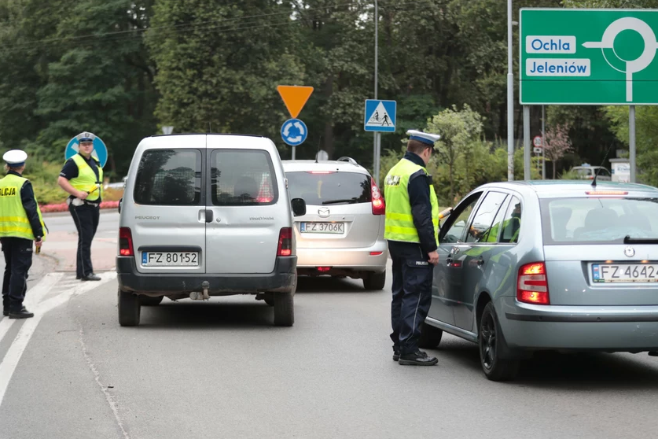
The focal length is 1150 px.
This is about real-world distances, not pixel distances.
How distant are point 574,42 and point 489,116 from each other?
50326 millimetres

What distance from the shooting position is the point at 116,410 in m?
7.18

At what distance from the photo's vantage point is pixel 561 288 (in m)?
7.76

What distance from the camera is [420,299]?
8969 millimetres

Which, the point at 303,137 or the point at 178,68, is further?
the point at 178,68

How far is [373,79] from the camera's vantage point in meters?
58.6

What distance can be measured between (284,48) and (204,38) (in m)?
4.28

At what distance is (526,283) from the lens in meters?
7.84

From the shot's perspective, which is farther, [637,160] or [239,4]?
[239,4]

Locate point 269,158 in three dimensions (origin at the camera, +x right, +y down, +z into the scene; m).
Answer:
(-0.58, -0.59, 11.24)

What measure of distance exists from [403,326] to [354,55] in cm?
4868

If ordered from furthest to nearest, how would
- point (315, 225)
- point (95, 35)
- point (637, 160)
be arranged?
point (95, 35) > point (637, 160) > point (315, 225)

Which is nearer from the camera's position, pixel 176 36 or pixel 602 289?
pixel 602 289

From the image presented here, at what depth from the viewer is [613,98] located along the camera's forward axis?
50.7ft

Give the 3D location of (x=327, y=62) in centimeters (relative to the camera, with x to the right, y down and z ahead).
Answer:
(-8, -771, 5652)

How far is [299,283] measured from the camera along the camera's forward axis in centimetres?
1630

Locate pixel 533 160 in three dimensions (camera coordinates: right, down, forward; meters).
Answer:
(6.09, -1.77, 34.14)

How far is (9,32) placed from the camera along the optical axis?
68.8 meters

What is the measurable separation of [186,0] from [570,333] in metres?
49.0

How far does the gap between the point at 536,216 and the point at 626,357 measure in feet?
7.23

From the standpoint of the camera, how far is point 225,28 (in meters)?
54.3

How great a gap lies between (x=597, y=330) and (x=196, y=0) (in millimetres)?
48698

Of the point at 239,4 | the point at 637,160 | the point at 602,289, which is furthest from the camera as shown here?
the point at 239,4
